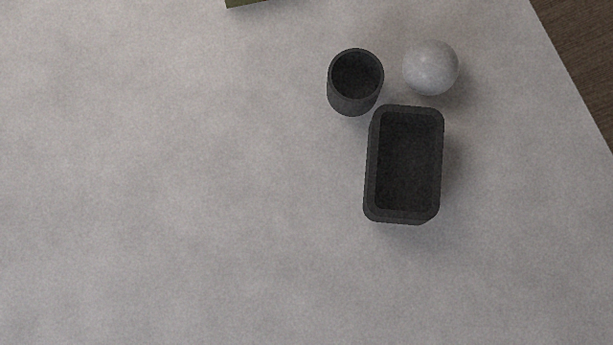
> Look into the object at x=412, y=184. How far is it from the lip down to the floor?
4.8 cm
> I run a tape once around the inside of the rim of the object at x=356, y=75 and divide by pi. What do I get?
5.6 cm
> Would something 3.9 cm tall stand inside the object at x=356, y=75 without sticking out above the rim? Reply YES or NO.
YES
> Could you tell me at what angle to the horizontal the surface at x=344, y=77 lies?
1 deg
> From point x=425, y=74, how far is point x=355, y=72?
9.4 cm
